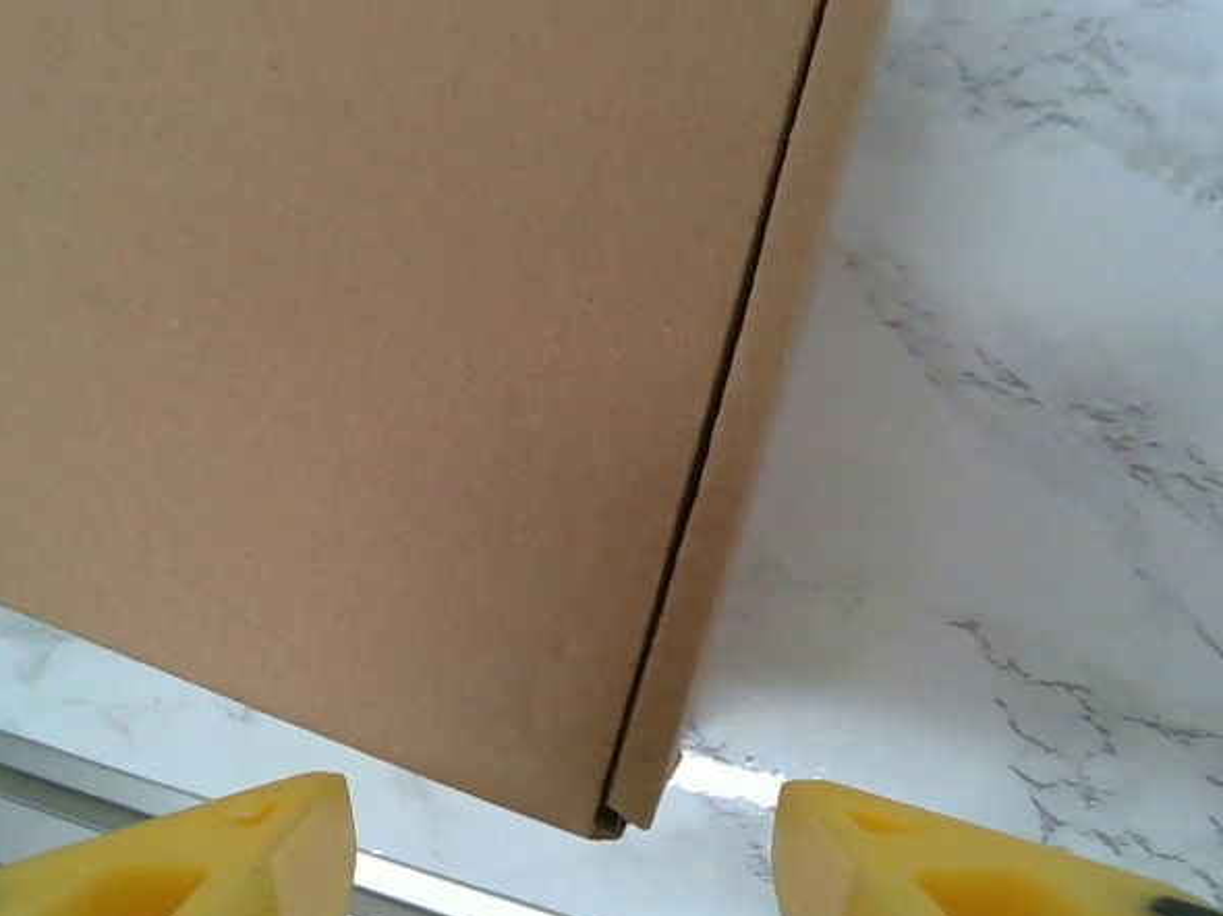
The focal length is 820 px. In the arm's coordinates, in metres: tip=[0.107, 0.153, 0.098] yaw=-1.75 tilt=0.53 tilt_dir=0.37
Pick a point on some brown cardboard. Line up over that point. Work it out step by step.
Brown cardboard: at (345, 347)
Spot straight below the gripper: (685, 674)
Error right in the picture ≈ -0.050 m
Error up in the picture ≈ 0.064 m
Picture right, in the arm's axes = (cos(yaw), sin(yaw)) = (cos(-1.75), sin(-1.75)) = (-0.178, -0.984)
Picture up, in the arm's axes = (-sin(yaw), cos(yaw)) = (0.984, -0.178)
Move = error right × picture right + error up × picture up = -0.050 × (-0.178, -0.984) + 0.064 × (0.984, -0.178) = (0.072, 0.038) m
Goal = tip + move = (0.107, 0.153) + (0.072, 0.038) = (0.179, 0.191) m
Distance to move = √(0.072² + 0.038²) = 0.081 m
Lined up already (within 0.02 m)? 0.081 ≥ 0.02, so no
